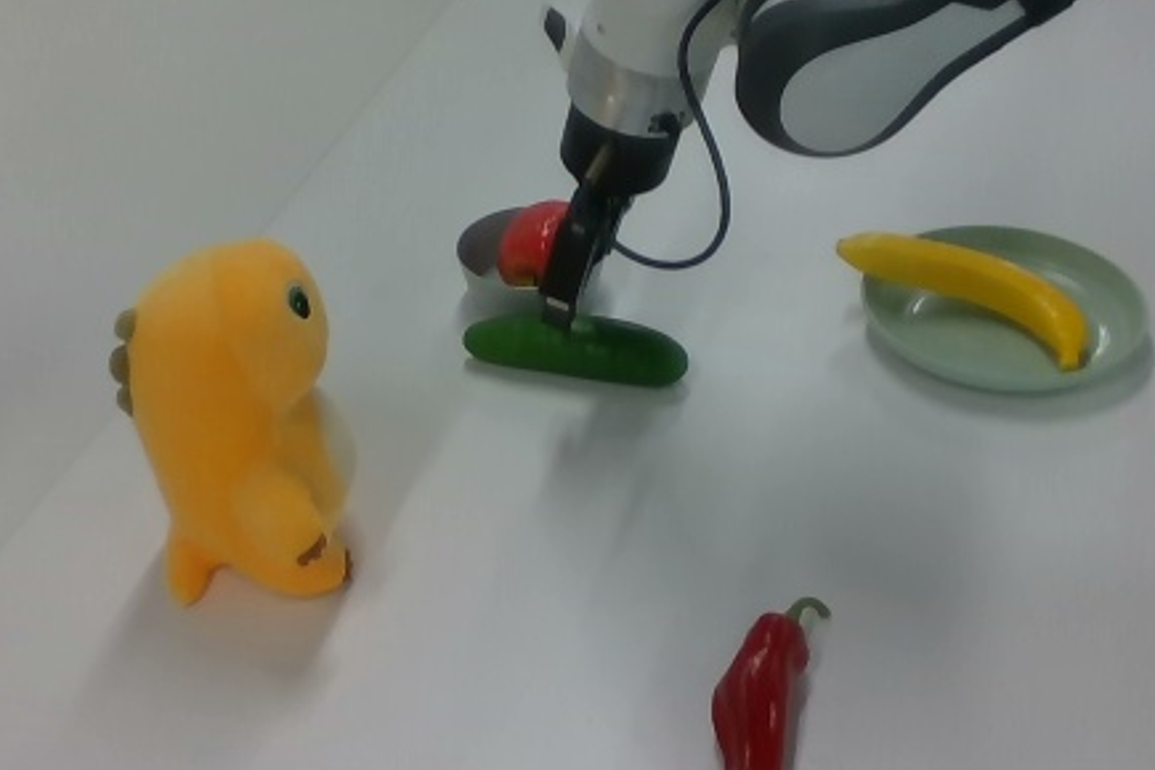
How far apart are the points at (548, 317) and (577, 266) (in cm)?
6.8
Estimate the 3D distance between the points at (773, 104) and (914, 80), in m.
0.075
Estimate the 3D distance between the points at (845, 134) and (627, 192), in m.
0.190
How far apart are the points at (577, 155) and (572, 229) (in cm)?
4.8
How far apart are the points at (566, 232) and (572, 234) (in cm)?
0.4
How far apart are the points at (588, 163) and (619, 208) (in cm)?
5.2
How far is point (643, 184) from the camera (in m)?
1.049
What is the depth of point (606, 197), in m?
1.053
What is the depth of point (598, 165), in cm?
103.9
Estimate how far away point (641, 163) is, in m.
1.033
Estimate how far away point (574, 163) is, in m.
1.051
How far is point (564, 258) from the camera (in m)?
1.055
